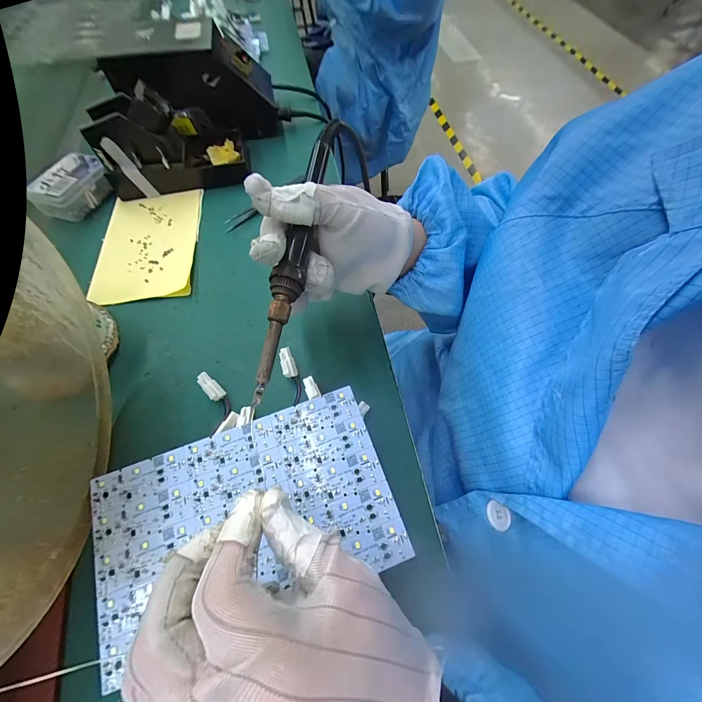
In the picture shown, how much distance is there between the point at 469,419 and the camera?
24.0 cm

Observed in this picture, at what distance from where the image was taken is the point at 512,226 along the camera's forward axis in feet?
0.68

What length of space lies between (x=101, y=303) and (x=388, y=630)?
364 millimetres

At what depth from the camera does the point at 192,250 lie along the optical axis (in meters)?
0.35

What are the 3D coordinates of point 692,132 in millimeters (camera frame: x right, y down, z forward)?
(170, -109, 157)

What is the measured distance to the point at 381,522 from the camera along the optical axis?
0.21 m

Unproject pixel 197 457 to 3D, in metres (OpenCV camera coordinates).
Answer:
(-0.110, 0.076, 0.225)

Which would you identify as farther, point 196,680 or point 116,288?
point 116,288

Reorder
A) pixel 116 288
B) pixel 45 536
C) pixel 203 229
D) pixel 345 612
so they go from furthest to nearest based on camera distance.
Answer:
pixel 203 229 > pixel 116 288 > pixel 45 536 > pixel 345 612

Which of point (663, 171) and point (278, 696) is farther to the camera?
point (663, 171)

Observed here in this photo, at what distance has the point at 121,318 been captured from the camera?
0.31 meters

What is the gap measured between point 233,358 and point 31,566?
0.571ft

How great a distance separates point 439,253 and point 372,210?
0.198 ft

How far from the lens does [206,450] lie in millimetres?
227

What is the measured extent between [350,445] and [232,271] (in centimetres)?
23.1

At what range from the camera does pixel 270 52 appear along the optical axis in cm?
62.0

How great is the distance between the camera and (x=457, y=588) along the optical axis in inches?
8.90

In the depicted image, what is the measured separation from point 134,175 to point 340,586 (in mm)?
470

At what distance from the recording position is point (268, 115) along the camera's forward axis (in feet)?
1.44

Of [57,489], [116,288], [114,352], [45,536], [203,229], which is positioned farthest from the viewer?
[203,229]

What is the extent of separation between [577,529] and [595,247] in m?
0.16

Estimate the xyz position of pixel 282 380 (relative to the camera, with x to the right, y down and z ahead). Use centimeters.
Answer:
(-5.9, 2.6, 27.4)

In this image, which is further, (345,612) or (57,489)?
(57,489)
